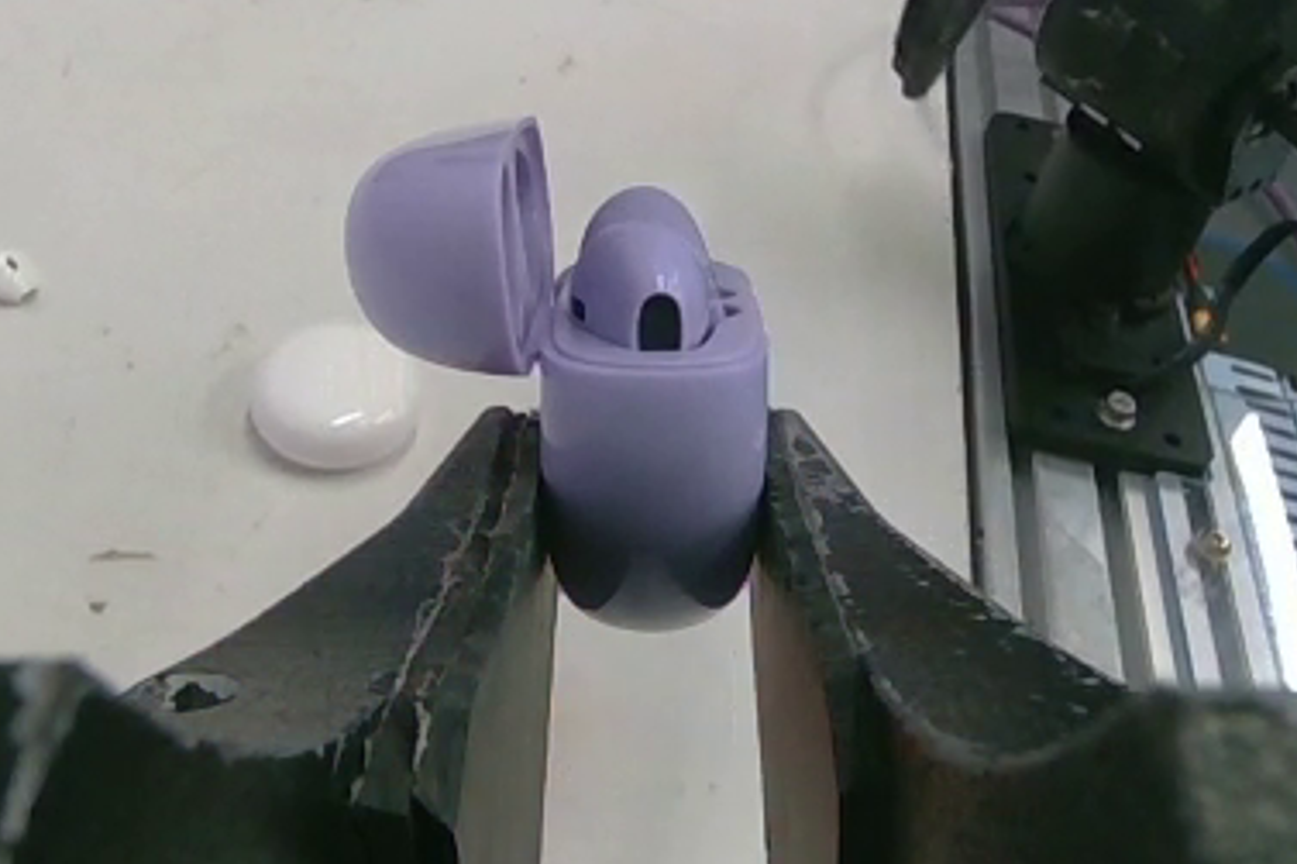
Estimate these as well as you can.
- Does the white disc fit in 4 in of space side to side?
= Yes.
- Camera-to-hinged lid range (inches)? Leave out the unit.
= 5
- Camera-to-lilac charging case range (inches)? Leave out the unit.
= 4
